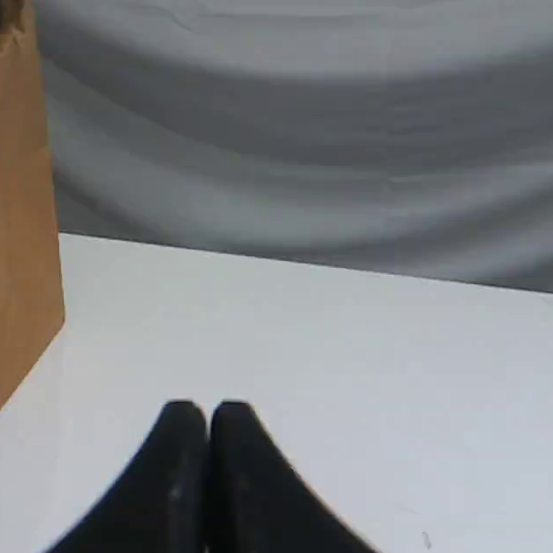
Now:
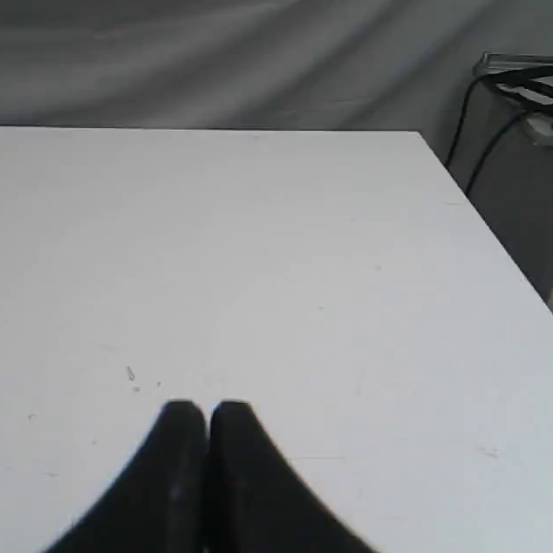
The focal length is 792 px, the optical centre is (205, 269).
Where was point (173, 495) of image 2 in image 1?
on the gripper
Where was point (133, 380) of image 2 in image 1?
[429, 549]
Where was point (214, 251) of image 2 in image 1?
[519, 423]
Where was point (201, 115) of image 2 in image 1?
[491, 266]
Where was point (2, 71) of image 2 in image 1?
[297, 209]
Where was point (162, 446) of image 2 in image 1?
on the gripper
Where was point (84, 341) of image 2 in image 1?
[379, 497]
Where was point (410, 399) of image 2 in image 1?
out of view
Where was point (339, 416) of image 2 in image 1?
out of view
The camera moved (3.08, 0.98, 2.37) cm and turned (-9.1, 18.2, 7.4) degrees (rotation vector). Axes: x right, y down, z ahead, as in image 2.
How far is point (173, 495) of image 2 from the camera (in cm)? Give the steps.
Same point in image 1: it moves with the camera, so can't triangulate
Estimated depth: about 8.6 cm
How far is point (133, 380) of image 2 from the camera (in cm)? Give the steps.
Same point in image 1: (429, 549)
Lens distortion: small
Corrected for the turn = (429, 549) rotated by (9.1, -18.2, -7.4) degrees = (192, 392)
Shift in x = 192 - 133 = 59 px
Pixels from centre = 192 - 205 = -13 px
Depth = (focal length * move right - pixels from centre * move ahead) / shift = (792 * 3.08 - (-13) * 2.37) / 59 = (2439.36 - (-30.81)) / 59 = 2470.17 / 59 = 41.9 cm
